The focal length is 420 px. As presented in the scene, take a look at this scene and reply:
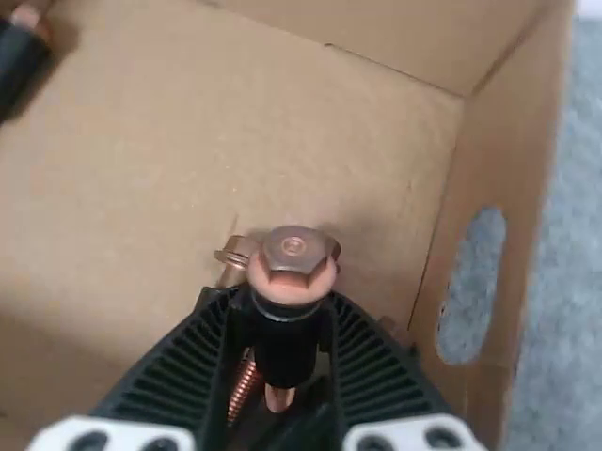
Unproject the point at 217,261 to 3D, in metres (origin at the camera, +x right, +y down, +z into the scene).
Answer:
(-0.034, 0.013, 0.155)

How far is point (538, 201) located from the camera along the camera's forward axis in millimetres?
106

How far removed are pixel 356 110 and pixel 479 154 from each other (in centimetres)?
5.6

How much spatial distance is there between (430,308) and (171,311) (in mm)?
89

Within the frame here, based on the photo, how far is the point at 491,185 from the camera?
13.3cm

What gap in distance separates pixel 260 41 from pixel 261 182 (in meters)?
0.07

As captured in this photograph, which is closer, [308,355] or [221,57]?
[308,355]

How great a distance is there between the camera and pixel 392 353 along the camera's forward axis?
0.10 meters

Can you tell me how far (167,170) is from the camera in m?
0.16

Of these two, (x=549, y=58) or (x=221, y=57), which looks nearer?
(x=549, y=58)

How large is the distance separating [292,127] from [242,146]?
0.02 metres

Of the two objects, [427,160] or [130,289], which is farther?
[427,160]

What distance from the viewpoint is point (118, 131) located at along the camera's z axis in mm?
164

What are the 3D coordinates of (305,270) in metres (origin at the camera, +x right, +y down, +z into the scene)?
(-0.001, 0.010, 0.100)

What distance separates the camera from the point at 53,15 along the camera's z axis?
0.572 ft

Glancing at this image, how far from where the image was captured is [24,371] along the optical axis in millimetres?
137

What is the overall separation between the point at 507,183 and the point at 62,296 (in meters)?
0.15

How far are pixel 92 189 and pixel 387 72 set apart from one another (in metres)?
0.13

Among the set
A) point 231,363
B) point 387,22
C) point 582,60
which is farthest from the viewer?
point 582,60

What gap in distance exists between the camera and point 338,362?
98mm

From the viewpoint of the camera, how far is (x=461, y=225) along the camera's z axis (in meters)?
0.14

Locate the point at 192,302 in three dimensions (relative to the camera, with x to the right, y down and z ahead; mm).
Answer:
(-41, 27, 150)

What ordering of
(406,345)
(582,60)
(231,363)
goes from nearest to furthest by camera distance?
(231,363) < (406,345) < (582,60)
